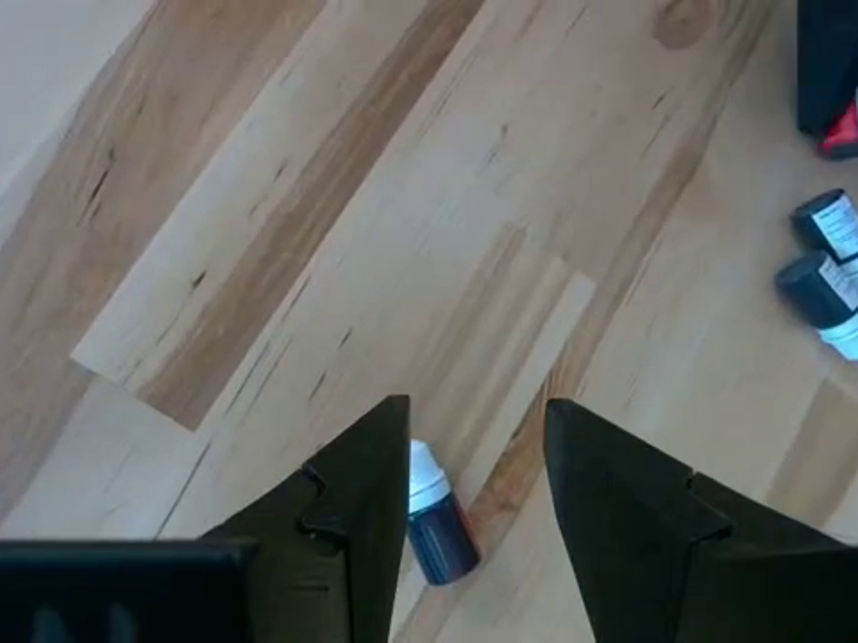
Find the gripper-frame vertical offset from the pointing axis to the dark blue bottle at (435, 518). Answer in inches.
The gripper should go 2.3 inches down.
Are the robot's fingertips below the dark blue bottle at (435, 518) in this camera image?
No.
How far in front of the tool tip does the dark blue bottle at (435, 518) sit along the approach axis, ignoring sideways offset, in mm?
Looks like 48 millimeters.
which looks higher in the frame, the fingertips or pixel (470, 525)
The fingertips are higher in the frame.
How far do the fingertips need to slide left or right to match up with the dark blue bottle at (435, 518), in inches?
Best guess: 0.4 inches to the left.
